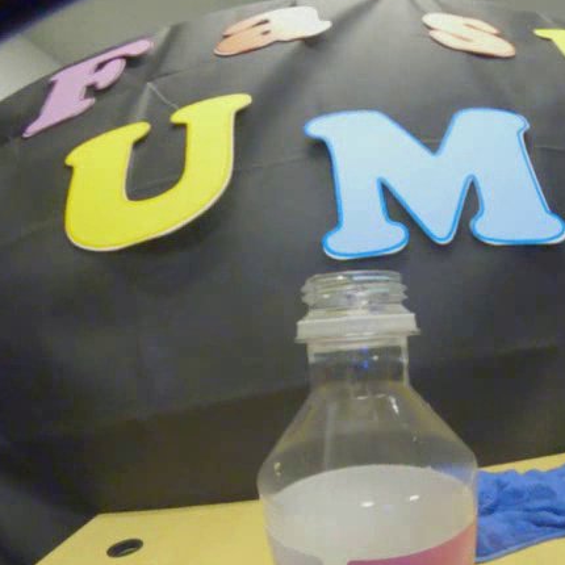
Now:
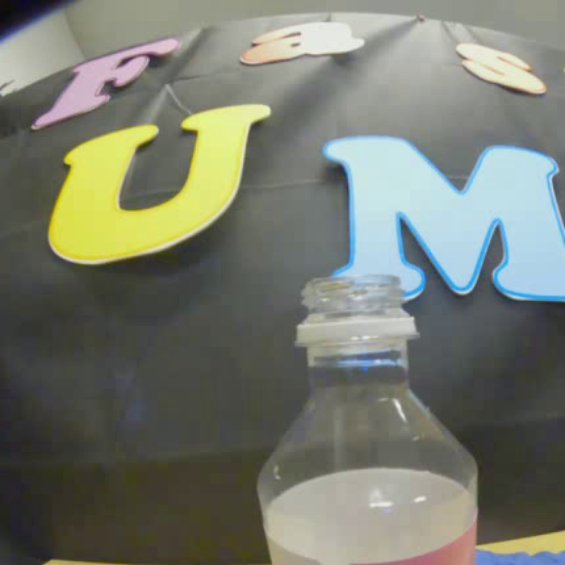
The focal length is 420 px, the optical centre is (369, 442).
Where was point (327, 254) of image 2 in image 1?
[318, 221]
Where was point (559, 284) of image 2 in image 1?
[535, 229]
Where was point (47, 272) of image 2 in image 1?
[68, 262]
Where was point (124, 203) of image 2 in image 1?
[130, 194]
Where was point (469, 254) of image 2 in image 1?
[447, 208]
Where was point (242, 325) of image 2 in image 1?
[250, 288]
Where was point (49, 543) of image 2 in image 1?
[96, 497]
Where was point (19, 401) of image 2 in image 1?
[57, 376]
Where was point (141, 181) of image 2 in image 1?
[142, 174]
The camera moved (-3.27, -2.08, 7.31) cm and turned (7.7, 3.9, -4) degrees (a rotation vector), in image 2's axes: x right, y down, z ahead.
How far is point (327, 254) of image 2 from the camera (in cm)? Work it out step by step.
Same point in image 1: (318, 221)
Lens distortion: too large to triangulate
Depth by eye ≈ 48.6 cm
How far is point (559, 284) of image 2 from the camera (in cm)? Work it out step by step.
Same point in image 1: (535, 229)
Lens distortion: too large to triangulate
Depth by eye ≈ 52.3 cm
